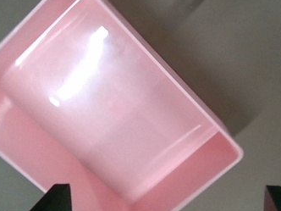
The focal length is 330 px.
What does the bin at pixel 49,137 measure across?
Options: 32.2 centimeters | 15.4 centimeters | 7.4 centimeters | 3.5 centimeters
-> 32.2 centimeters
